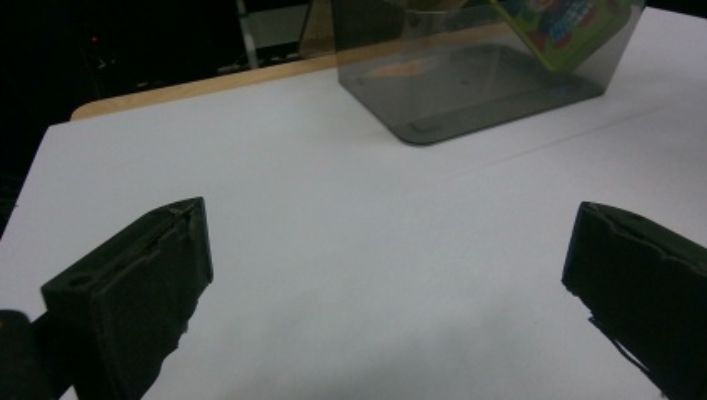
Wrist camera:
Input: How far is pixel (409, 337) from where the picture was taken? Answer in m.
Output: Depth: 0.166m.
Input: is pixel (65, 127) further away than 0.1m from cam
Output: Yes
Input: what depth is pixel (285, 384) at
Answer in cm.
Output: Somewhere near 15.3cm.
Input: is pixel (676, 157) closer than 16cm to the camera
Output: No
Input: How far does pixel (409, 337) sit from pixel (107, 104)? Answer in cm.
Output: I get 43.4cm.
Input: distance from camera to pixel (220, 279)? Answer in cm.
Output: 19.6cm from the camera.
